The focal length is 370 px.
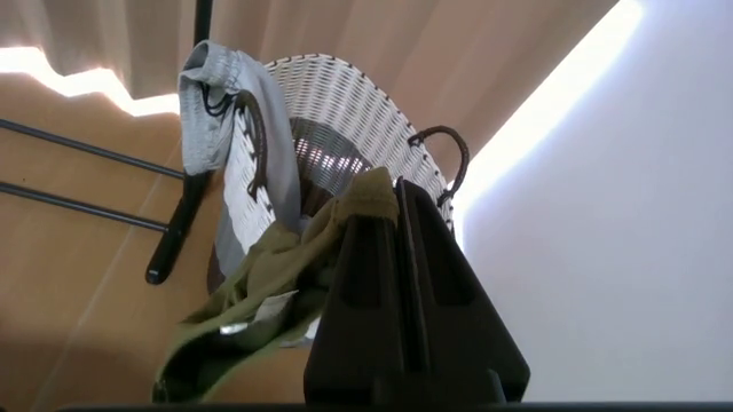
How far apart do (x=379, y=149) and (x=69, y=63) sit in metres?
0.801

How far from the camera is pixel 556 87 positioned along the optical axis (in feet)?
2.697

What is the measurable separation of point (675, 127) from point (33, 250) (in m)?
1.127

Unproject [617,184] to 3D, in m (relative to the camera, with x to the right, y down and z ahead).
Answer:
(0.452, -0.038, 0.661)

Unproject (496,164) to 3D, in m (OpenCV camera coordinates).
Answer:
(0.334, -0.107, 0.948)

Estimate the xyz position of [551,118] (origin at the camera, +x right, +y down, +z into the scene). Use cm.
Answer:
(41.3, -19.4, 82.1)

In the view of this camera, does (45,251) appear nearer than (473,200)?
Yes

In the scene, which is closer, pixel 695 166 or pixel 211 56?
pixel 211 56

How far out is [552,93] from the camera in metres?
0.820

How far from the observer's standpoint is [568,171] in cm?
75.7

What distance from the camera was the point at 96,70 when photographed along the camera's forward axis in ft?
2.962

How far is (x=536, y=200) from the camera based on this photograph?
813 mm

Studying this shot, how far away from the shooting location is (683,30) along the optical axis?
0.636 meters

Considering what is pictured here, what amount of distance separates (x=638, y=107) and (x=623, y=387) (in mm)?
480

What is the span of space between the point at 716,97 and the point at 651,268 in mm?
281

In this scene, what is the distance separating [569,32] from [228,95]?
2.408 feet

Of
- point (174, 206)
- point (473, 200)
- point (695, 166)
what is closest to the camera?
point (695, 166)

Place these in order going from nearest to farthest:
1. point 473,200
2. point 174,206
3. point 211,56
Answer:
point 211,56 → point 174,206 → point 473,200

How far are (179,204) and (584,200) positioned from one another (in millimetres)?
819

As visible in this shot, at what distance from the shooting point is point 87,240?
2.305 feet

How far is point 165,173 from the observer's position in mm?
836

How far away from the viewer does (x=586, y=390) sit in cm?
62.3

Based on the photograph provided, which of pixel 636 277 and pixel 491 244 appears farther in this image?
pixel 491 244
